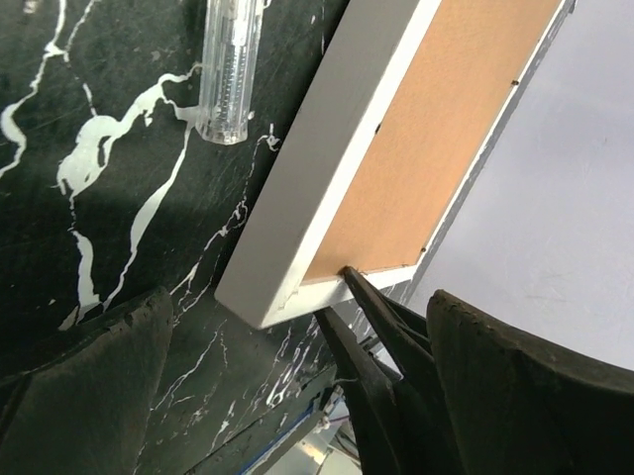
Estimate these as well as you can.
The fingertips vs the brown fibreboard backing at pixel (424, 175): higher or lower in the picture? lower
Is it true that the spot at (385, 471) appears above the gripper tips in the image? no
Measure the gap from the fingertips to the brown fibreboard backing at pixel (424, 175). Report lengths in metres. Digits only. 0.192
